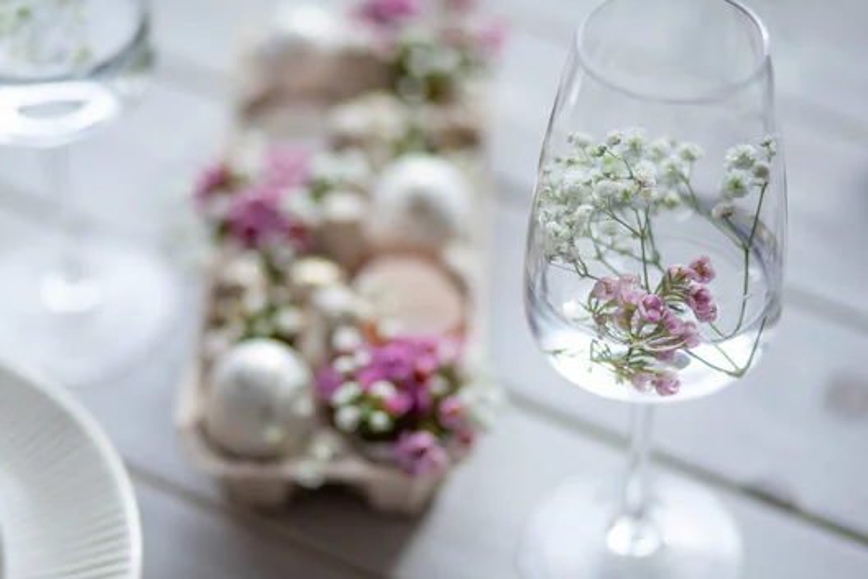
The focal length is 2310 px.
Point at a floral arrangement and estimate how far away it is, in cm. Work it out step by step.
Pixel: (622, 224)
Opposite edges: (625, 132), (674, 392)
Size in the image = sqrt((674 - 625)^2 + (392 - 132)^2) = 265 px
True size ≈ 8.4 cm
Depth = focal length * true size / size in the image = 2310 * 8.4 / 265 = 73.2 cm
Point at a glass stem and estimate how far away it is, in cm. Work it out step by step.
Pixel: (71, 247)
Opposite edges: (56, 147), (74, 311)
Size in the image = sqrt((74 - 56)^2 + (311 - 147)^2) = 165 px
True size ≈ 6.9 cm
Depth = focal length * true size / size in the image = 2310 * 6.9 / 165 = 96.6 cm
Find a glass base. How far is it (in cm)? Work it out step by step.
Pixel: (632, 560)
Opposite edges: (520, 556), (742, 563)
Size in the image = sqrt((742 - 520)^2 + (563 - 556)^2) = 222 px
True size ≈ 8.4 cm
Depth = focal length * true size / size in the image = 2310 * 8.4 / 222 = 87.4 cm
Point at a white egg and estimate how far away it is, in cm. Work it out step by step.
Pixel: (258, 400)
Opposite edges: (249, 456), (268, 339)
Size in the image = sqrt((268 - 249)^2 + (456 - 339)^2) = 119 px
True size ≈ 4.4 cm
Depth = focal length * true size / size in the image = 2310 * 4.4 / 119 = 85.4 cm
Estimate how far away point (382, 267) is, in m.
0.93
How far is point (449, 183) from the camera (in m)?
0.93
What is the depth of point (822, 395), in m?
0.92
